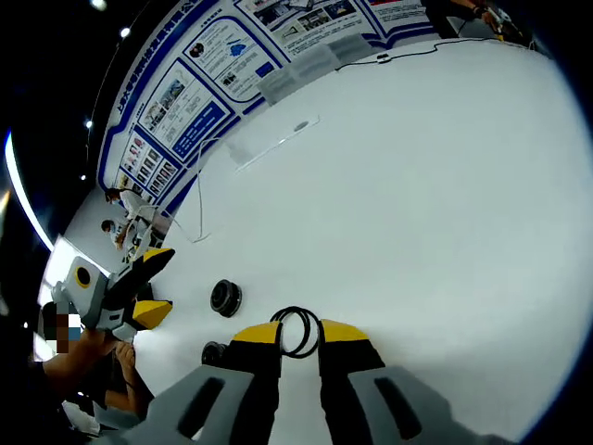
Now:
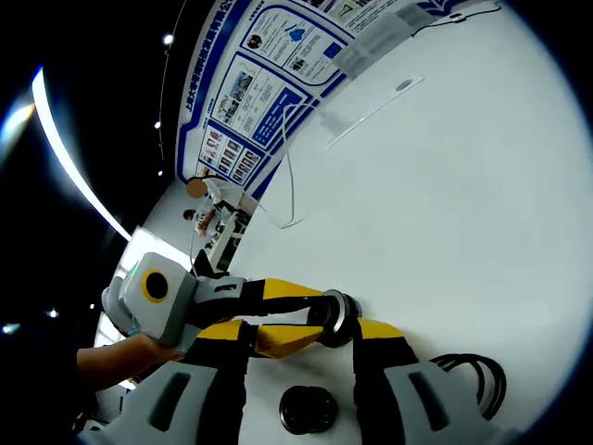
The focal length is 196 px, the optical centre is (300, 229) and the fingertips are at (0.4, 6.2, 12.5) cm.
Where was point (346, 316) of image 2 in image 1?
[230, 296]
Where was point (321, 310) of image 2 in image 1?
[217, 292]
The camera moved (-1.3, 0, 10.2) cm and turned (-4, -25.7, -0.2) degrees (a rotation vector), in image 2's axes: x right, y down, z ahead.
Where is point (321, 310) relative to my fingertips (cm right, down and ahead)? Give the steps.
In image 1: (217, 292)
Lens distortion: too large to triangulate
Depth ≈ 13.3 cm
Right of the camera ≈ 1.6 cm
Down from the camera ≈ 5.8 cm
Offset = (right, down, depth) − fingertips = (1.6, 5.8, 13.3) − (0.4, 6.2, 12.5) = (1.2, -0.4, 0.8) cm
Between the fingers? maybe
